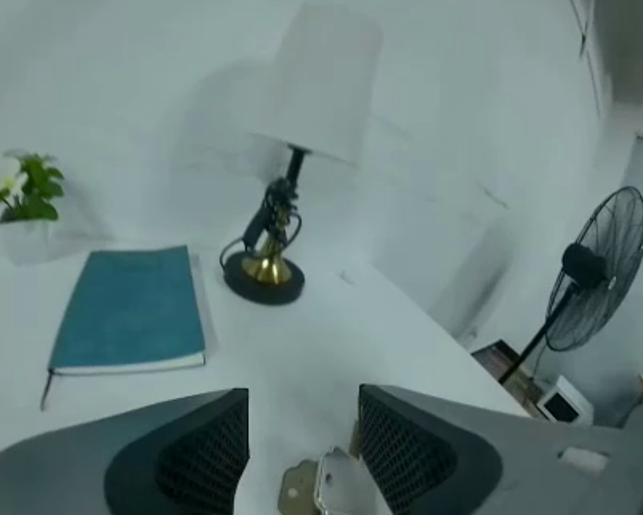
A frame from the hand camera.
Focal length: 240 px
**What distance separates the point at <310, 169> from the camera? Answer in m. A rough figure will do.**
0.44

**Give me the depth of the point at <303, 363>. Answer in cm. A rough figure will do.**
30

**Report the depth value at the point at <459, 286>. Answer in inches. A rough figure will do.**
40

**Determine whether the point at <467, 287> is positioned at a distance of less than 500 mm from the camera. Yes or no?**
No

